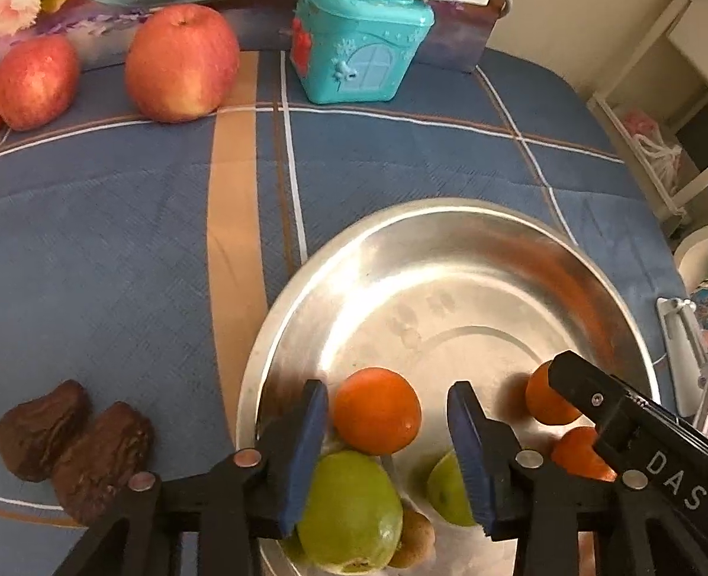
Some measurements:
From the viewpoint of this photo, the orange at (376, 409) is 132 millimeters away.
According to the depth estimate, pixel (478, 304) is 193 millimeters from the camera.
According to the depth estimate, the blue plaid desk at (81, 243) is 150 millimeters from the camera.
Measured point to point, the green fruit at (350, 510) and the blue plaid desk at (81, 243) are 177 millimeters apart.
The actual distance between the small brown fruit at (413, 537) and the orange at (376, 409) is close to 57 millimeters.
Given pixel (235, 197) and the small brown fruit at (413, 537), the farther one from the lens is pixel (235, 197).
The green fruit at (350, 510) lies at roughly 105 millimeters from the camera.
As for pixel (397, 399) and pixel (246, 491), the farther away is pixel (397, 399).
